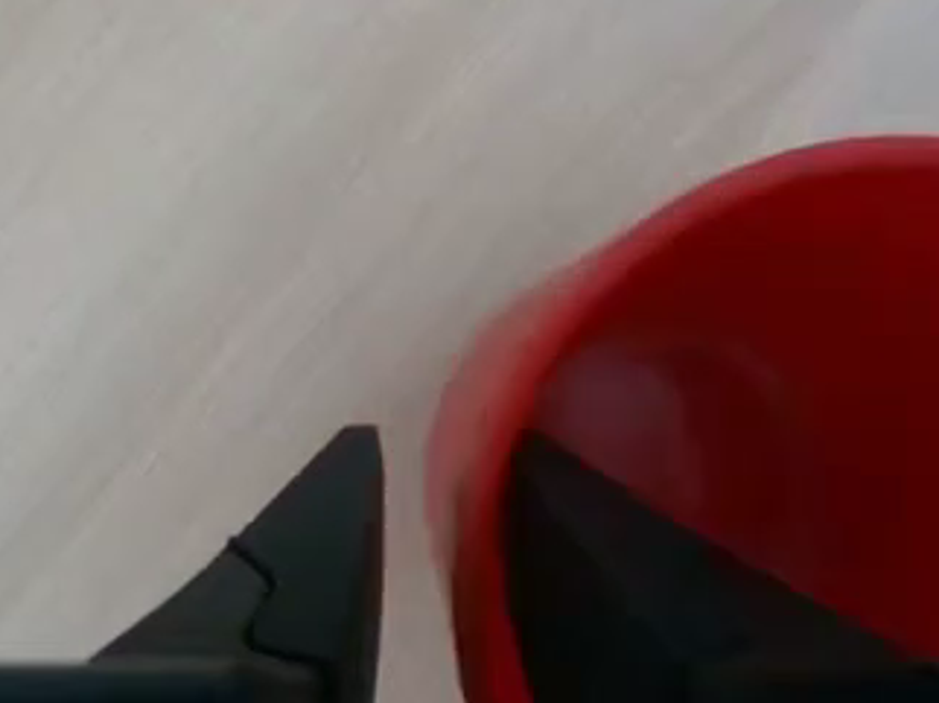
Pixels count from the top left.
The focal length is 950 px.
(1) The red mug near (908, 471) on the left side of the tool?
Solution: No
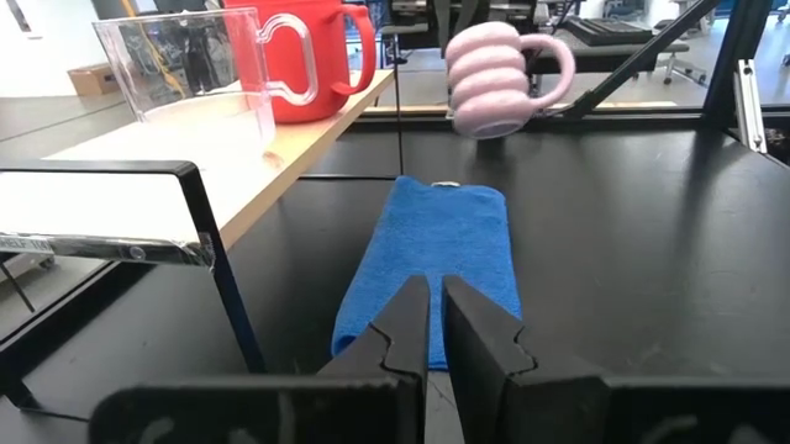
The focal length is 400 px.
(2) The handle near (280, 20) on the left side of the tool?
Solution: Yes
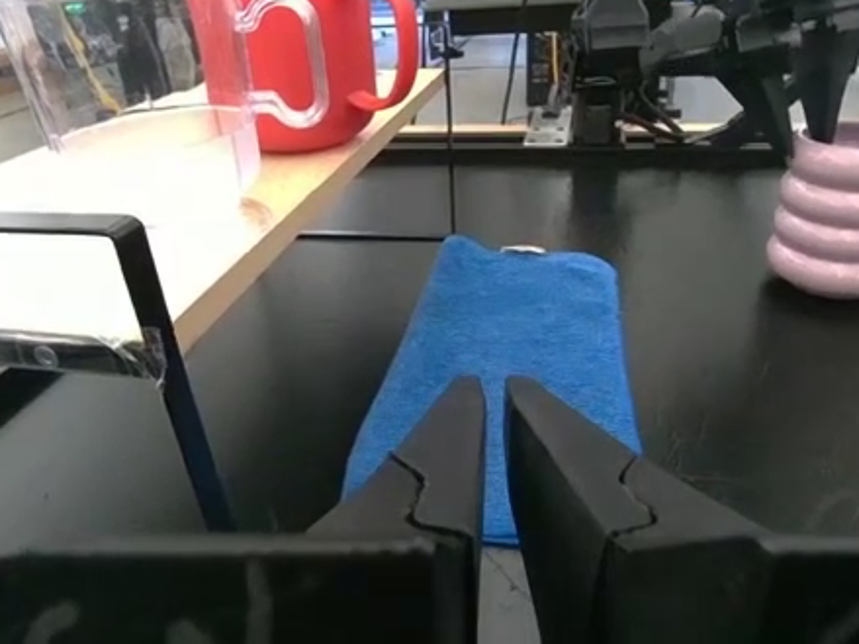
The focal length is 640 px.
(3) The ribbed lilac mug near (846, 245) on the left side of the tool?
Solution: No
